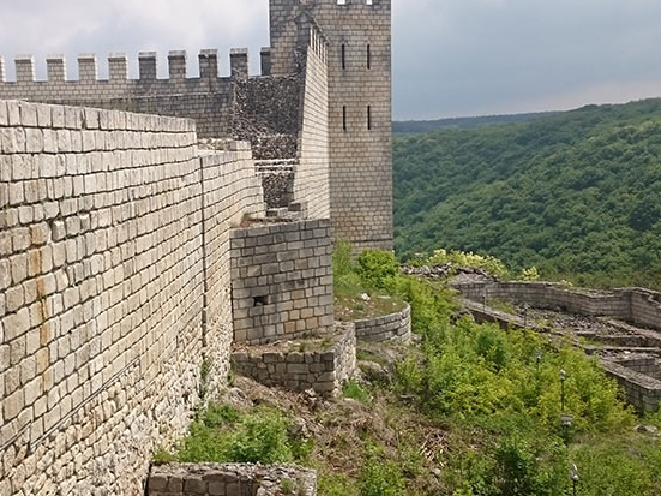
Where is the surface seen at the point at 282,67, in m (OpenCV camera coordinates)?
(-1.28, -4.72, 23.17)

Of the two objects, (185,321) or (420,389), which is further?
(420,389)

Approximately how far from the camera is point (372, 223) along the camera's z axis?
25939 millimetres

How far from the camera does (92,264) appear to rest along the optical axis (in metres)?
6.71

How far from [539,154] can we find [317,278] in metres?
72.4

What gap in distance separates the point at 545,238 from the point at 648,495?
45.5 m

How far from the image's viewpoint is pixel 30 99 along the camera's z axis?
21892 mm

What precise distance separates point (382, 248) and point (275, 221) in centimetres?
1228

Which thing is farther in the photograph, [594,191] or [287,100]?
[594,191]

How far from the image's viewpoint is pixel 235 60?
2257 centimetres

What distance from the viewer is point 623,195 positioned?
59722 mm

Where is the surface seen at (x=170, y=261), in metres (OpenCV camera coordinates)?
(-1.69, 0.14, 9.21)

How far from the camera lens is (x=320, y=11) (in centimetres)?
2441

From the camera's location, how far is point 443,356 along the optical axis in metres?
14.9

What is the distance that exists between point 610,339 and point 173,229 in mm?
18038

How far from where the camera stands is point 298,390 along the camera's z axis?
11.9 metres

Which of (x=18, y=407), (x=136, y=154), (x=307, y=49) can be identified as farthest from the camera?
(x=307, y=49)

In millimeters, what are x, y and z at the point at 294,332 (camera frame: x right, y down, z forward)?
(-537, 1231, 12898)

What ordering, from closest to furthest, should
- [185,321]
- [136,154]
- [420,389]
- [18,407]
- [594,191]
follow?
1. [18,407]
2. [136,154]
3. [185,321]
4. [420,389]
5. [594,191]

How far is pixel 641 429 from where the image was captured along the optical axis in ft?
52.8

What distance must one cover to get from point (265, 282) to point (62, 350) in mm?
6588

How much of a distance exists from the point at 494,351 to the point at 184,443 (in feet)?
30.0
